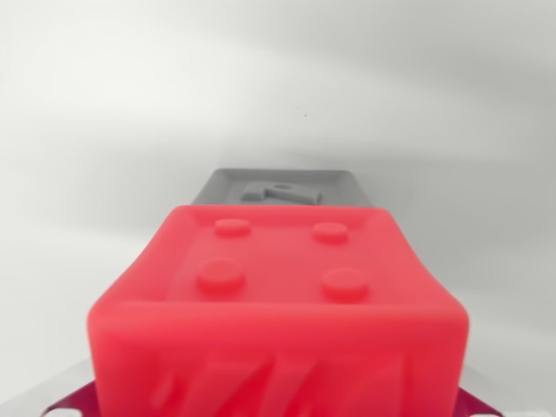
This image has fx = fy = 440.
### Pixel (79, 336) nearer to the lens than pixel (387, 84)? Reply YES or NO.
NO

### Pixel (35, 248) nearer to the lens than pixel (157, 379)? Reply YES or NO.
NO

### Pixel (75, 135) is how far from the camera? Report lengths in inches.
6.7 in

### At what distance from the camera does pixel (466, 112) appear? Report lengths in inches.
6.5 in

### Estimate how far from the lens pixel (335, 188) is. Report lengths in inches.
6.4 in

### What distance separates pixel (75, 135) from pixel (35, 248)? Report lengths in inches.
2.1 in

